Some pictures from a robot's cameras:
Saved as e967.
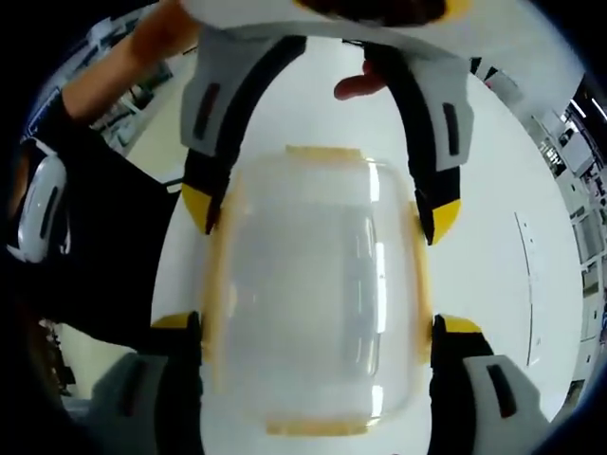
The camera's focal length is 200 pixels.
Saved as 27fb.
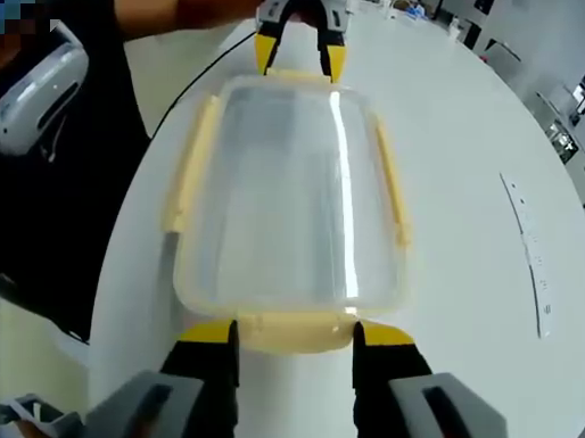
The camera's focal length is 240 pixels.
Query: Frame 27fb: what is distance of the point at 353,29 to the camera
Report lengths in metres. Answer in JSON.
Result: {"answer_m": 0.575}
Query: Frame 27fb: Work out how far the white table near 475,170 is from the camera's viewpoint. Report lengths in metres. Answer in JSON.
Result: {"answer_m": 0.301}
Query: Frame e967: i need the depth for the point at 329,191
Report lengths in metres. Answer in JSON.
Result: {"answer_m": 0.232}
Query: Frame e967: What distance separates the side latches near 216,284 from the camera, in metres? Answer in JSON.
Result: {"answer_m": 0.185}
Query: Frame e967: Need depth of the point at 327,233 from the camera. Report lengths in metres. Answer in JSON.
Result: {"answer_m": 0.210}
